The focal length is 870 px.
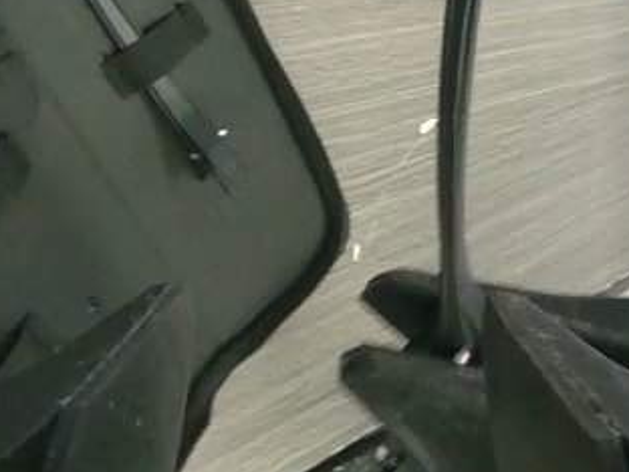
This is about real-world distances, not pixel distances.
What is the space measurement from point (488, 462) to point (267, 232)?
0.209 m

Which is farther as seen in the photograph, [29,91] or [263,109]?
[263,109]

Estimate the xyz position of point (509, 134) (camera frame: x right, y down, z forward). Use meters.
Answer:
(0.118, -0.062, 0.522)

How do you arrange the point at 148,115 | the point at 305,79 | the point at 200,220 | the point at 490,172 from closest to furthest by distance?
the point at 148,115 → the point at 200,220 → the point at 305,79 → the point at 490,172

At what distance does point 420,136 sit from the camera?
464 mm

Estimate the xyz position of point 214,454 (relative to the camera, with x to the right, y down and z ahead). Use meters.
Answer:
(-0.043, 0.095, 0.385)

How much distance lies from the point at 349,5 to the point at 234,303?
15.5 centimetres

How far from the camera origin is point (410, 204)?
46.2 cm

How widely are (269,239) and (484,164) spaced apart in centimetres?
18.3

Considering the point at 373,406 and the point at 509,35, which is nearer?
the point at 373,406

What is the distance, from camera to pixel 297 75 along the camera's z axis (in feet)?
1.301

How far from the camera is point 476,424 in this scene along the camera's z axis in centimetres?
17.5

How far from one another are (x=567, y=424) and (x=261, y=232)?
0.290 metres

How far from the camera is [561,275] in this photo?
587 mm

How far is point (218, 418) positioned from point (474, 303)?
22.3 centimetres

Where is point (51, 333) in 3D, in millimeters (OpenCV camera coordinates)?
(-90, 33, 305)

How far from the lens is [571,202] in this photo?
0.586 m

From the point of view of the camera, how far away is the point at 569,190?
0.582 meters

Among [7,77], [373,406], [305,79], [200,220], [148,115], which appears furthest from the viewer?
[305,79]

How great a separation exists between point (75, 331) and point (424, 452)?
165 mm

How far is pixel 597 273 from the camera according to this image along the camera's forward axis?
622 millimetres

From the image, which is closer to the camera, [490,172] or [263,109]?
[263,109]

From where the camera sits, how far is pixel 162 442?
12.7 cm
